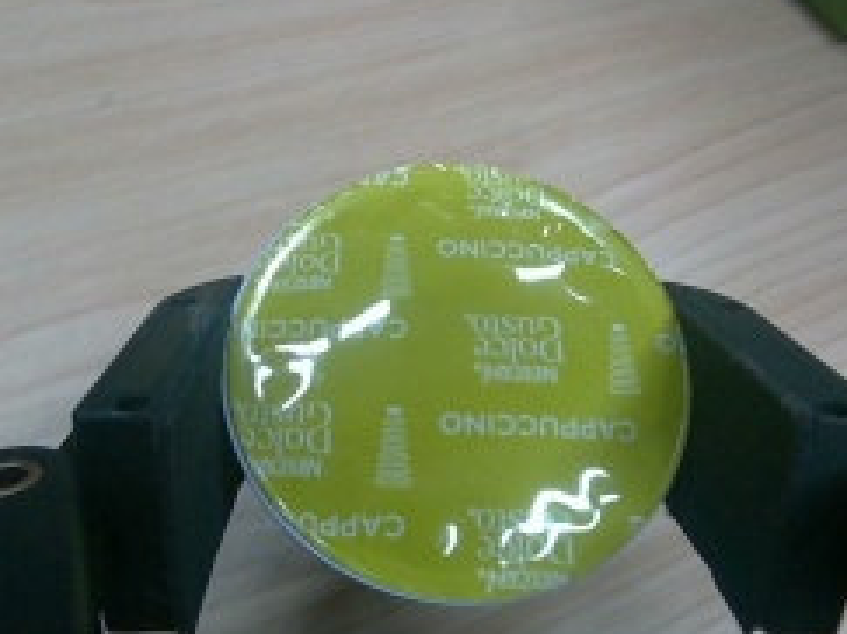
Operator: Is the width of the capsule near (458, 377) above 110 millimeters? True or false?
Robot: false
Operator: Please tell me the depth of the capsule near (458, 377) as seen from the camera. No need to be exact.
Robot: 8 centimeters
